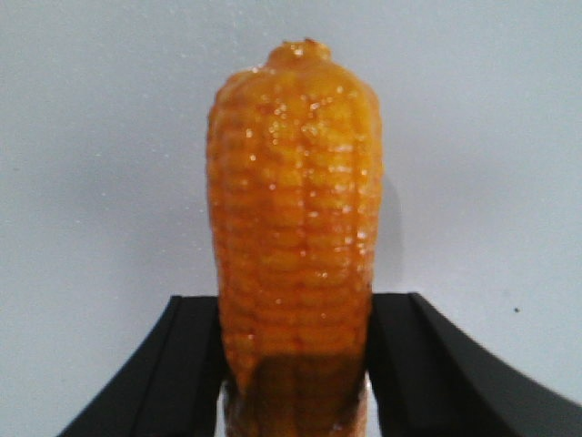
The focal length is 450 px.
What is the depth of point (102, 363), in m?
0.160
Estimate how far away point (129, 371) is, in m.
0.083
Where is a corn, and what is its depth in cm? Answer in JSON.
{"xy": [294, 150], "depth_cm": 8.6}
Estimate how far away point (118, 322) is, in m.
0.157
